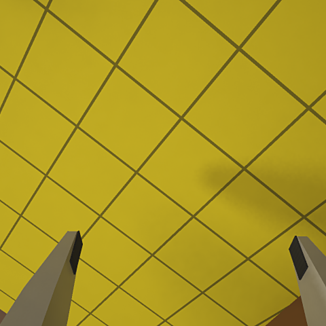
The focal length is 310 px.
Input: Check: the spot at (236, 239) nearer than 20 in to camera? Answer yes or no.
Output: Yes
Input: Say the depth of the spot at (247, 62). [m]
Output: Roughly 0.142 m
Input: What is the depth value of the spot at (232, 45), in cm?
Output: Roughly 14.1 cm
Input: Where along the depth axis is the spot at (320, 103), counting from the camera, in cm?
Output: Roughly 14.3 cm
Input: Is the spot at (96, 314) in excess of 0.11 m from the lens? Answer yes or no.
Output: Yes
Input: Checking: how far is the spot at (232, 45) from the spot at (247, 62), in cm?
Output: Roughly 1.0 cm
